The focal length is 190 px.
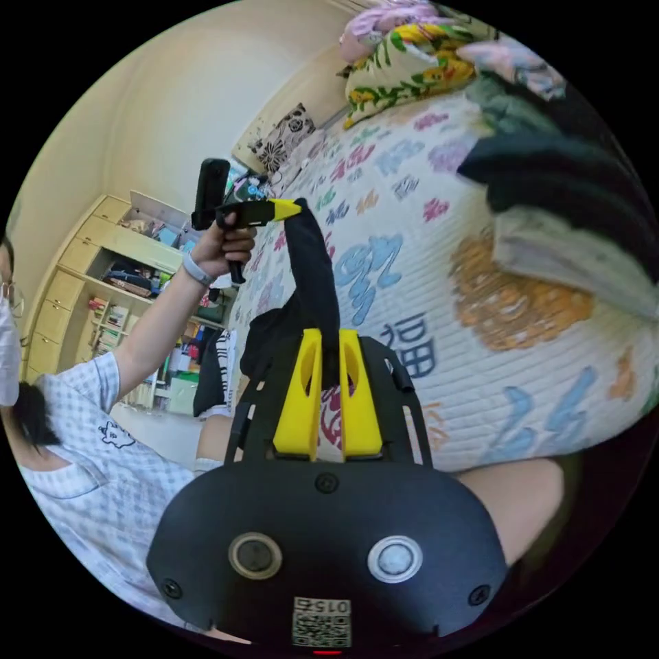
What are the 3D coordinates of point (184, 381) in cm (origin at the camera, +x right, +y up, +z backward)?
(-167.6, -51.9, -180.3)

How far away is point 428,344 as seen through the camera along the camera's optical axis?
0.206 m

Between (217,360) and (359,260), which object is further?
(217,360)

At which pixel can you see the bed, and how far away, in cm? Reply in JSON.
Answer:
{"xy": [439, 274], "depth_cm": 21.3}

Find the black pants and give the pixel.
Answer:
[310,274]

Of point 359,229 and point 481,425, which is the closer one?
point 481,425

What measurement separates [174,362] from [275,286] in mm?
2221

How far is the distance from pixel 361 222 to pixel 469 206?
0.694 ft

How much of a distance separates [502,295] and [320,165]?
0.970 metres

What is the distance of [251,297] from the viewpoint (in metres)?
0.736

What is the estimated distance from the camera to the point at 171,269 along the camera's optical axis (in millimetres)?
1808

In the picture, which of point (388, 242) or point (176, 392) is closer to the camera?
point (388, 242)

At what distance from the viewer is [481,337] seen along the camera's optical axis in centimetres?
16.3

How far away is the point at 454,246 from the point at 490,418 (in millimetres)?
205

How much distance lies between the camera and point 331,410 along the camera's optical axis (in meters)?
0.288

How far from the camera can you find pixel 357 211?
371 mm

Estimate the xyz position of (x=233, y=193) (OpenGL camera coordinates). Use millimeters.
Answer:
(-918, 1335, -1400)

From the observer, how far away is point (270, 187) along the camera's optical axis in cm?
116.0

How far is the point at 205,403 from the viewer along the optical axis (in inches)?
25.12
